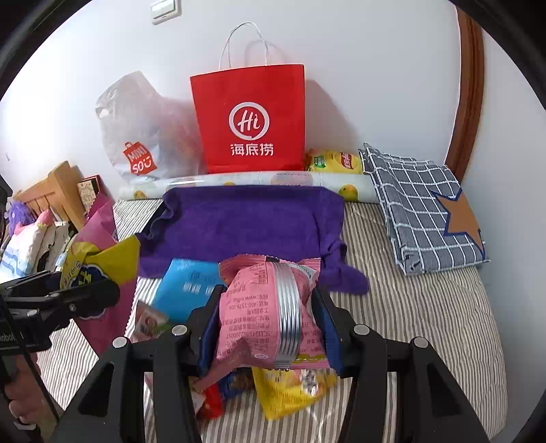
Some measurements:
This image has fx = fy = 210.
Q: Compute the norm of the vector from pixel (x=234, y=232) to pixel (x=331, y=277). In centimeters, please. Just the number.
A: 18.7
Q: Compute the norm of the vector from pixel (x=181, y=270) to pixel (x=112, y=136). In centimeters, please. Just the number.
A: 40.9
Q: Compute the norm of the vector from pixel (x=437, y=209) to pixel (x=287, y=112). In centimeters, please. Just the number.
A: 36.6
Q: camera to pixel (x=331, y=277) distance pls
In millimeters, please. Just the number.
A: 260
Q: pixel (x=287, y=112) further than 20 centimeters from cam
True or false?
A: true
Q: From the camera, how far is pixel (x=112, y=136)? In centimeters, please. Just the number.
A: 35.8
